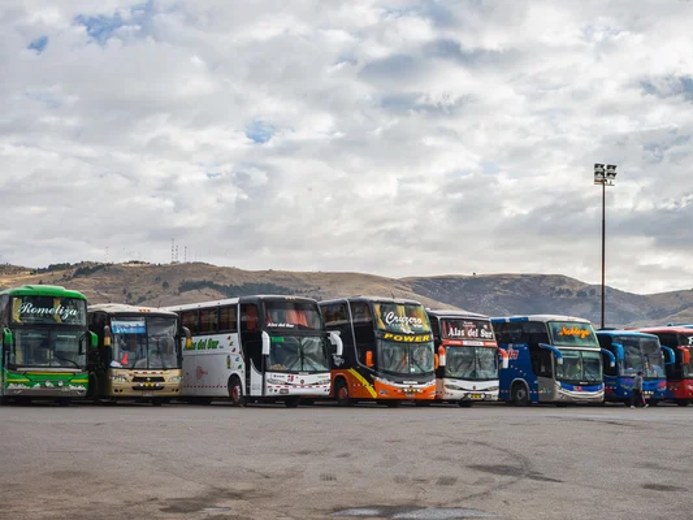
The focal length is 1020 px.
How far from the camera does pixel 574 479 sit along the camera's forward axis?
12.9 m

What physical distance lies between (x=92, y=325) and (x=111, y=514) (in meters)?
27.2

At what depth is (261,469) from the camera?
13.7 metres

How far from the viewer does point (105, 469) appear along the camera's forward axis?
13.3m

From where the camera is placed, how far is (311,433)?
1988 centimetres

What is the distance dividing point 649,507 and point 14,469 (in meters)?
7.89

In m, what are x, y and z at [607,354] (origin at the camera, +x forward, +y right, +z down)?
(44.20, 11.33, 4.09)

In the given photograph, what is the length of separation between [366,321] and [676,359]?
17138mm

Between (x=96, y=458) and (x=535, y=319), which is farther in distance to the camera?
(x=535, y=319)

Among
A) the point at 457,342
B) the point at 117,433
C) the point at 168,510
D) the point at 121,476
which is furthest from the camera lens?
the point at 457,342

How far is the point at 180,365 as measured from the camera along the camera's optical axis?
115ft

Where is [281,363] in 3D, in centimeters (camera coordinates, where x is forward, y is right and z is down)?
(3369, -215, 341)

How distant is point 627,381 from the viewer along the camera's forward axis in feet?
143

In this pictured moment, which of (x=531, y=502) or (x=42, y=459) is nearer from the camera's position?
(x=531, y=502)

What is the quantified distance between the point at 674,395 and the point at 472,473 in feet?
113

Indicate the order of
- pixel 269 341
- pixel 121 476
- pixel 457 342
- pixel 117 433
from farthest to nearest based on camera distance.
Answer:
1. pixel 457 342
2. pixel 269 341
3. pixel 117 433
4. pixel 121 476

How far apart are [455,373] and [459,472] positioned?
997 inches

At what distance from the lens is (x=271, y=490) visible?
11.8m

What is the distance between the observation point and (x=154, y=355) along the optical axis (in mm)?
34575

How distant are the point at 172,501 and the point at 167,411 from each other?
19310mm

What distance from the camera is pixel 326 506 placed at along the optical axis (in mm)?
10649

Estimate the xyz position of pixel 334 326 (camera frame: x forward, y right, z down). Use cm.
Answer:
(3781, -43, 248)

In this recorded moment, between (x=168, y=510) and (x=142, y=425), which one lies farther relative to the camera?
(x=142, y=425)
